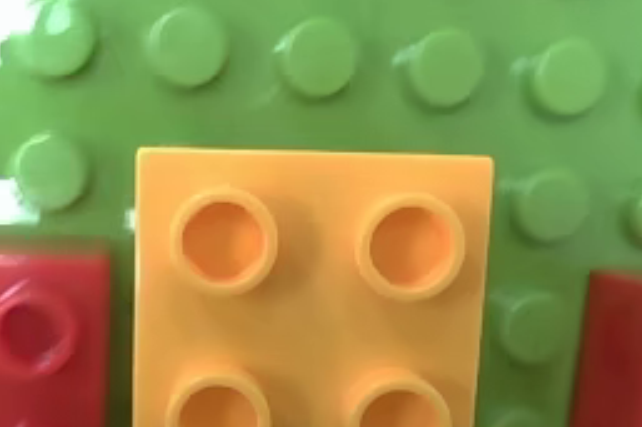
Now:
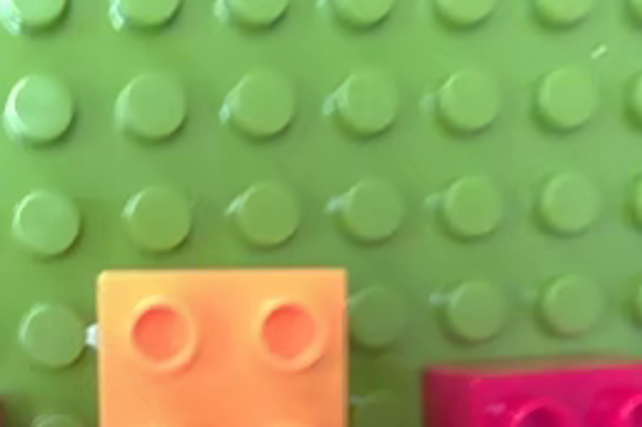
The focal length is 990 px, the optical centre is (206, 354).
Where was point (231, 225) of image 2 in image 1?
[399, 78]
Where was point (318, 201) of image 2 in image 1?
[504, 59]
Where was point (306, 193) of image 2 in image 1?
[492, 48]
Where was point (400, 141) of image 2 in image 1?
out of view
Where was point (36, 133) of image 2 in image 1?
out of view
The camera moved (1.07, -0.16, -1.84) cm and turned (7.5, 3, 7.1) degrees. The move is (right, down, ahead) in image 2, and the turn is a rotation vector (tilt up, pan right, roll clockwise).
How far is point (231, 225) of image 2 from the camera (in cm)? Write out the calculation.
In image 1: (399, 78)
Lens distortion: small
With the camera's turn undone = (399, 78) rotated by (-7.5, -3, -7.1) degrees = (315, 197)
Shift in x = 315 - 231 = 84 px
Pixels from centre = 315 - 206 = 109 px
Depth = (focal length · move right - pixels from centre · move ahead) / shift = (990 · 1.07 - 109 · (-1.84)) / 84 = (1059.3 - (-200.56)) / 84 = 1259.86 / 84 = 15.0 cm
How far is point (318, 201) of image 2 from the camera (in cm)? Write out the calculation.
In image 1: (504, 59)
Lens distortion: small
With the camera's turn undone = (504, 59) rotated by (-7.5, -3, -7.1) degrees = (411, 169)
Shift in x = 411 - 318 = 93 px
Pixels from centre = 411 - 206 = 205 px
Depth = (focal length · move right - pixels from centre · move ahead) / shift = (990 · 1.07 - 205 · (-1.84)) / 93 = (1059.3 - (-377.2)) / 93 = 1436.5 / 93 = 15.4 cm
